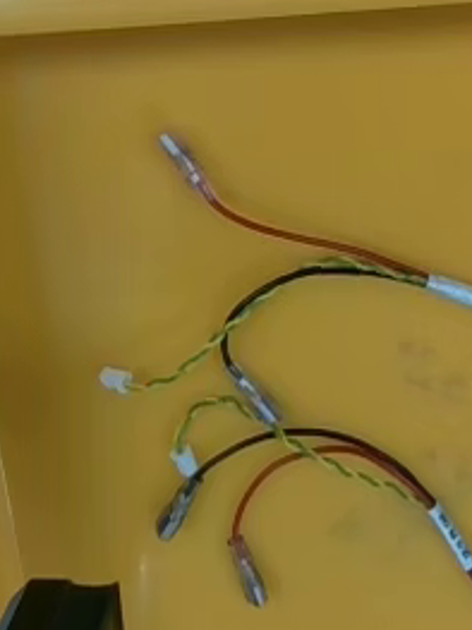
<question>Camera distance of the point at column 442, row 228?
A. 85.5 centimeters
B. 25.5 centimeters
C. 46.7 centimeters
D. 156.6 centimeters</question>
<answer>B</answer>
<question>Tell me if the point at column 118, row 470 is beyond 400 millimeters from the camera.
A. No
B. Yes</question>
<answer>A</answer>
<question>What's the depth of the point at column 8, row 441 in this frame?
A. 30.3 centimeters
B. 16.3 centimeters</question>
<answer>A</answer>
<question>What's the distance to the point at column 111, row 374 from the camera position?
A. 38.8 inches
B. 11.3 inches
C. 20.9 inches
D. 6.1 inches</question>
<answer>B</answer>
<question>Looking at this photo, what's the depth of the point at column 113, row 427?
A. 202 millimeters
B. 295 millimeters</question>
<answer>B</answer>
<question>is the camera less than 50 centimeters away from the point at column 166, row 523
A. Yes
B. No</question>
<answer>A</answer>
